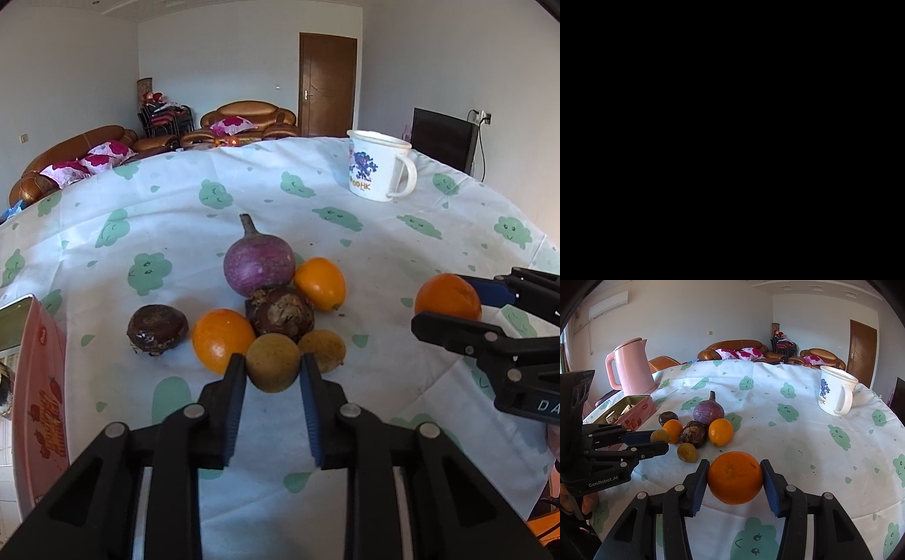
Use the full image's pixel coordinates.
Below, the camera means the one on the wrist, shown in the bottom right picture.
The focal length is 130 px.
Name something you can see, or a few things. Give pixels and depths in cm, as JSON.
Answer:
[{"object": "white mug", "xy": [836, 392], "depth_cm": 20.5}, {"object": "pink kettle", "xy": [630, 367], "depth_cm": 31.8}]

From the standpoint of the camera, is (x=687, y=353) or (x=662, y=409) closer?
(x=662, y=409)

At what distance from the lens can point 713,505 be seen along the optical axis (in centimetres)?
12.1

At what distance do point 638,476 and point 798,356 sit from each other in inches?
175.87

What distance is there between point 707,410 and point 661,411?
0.565 ft

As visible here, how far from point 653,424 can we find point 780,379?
347 millimetres

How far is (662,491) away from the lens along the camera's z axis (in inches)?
5.20

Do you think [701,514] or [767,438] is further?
[767,438]

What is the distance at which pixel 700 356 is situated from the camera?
2332 mm

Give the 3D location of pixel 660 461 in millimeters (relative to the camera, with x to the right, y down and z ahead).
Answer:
(-109, 48, 169)

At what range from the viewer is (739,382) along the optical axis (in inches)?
14.86

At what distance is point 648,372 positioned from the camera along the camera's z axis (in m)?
0.390

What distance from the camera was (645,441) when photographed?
151 millimetres

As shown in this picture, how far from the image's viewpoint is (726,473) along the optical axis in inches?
3.69

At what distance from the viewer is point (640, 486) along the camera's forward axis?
133 mm

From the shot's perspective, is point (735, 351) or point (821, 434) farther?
point (735, 351)

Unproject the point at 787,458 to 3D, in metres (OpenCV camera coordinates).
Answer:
(0.071, 0.040, 0.164)

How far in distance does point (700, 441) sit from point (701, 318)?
10.023 feet
